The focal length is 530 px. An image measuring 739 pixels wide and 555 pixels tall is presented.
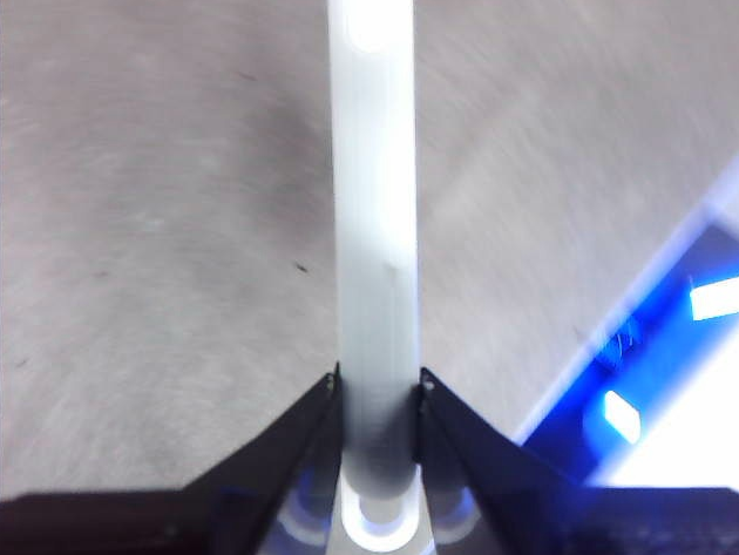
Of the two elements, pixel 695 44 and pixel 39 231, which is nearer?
pixel 695 44

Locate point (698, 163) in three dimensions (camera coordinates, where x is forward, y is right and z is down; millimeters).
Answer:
(275, 171, -59)

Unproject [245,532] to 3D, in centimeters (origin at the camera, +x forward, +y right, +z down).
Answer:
(6.5, -1.5, 3.1)

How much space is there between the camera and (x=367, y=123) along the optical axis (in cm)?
10.8

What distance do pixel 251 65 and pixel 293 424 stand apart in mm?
273

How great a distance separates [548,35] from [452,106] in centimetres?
6.4

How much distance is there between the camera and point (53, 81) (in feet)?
1.116

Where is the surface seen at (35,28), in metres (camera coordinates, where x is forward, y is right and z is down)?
(0.345, -0.214, -0.160)

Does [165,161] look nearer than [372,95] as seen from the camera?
No

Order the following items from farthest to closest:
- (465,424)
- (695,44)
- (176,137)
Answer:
1. (176,137)
2. (695,44)
3. (465,424)

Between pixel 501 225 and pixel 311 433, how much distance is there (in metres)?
0.217

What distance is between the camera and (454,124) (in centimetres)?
29.8

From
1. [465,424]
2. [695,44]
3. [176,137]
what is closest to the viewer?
[465,424]

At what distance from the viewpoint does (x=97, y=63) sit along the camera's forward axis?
1.102ft

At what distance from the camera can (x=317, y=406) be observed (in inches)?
4.26

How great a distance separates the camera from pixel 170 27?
1.081 feet

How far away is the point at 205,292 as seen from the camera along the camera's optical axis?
31.4 centimetres

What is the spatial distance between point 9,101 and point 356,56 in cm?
33.5

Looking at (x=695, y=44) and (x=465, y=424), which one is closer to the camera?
(x=465, y=424)

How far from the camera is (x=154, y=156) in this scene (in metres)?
0.325

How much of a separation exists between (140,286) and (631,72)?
0.302 metres

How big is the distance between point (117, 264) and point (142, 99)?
0.102m

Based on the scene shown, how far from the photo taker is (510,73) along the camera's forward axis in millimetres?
295
